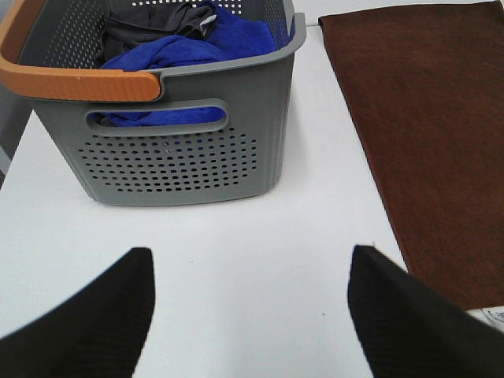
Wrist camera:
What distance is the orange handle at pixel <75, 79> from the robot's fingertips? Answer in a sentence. The orange handle at pixel <75, 79> is 9.2 inches away.
